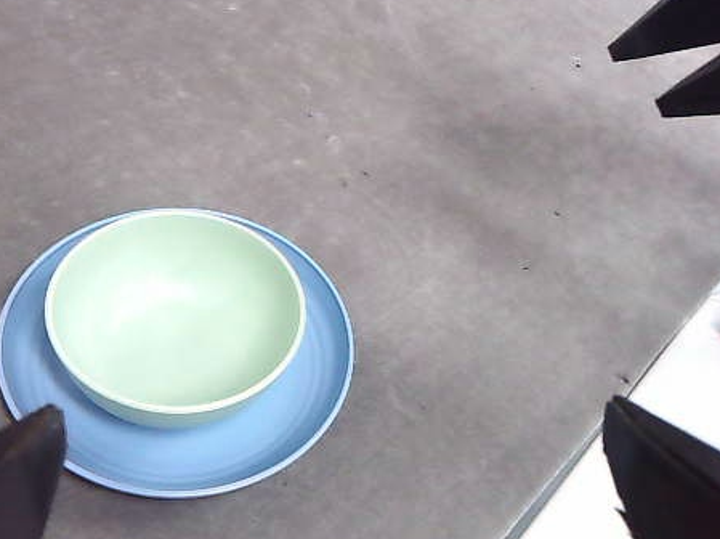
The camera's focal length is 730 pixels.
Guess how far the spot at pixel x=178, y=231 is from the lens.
17.6 inches
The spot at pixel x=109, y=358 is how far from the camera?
16.3 inches
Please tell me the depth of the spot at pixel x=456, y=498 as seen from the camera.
16.6 inches
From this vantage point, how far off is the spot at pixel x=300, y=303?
17.0 inches
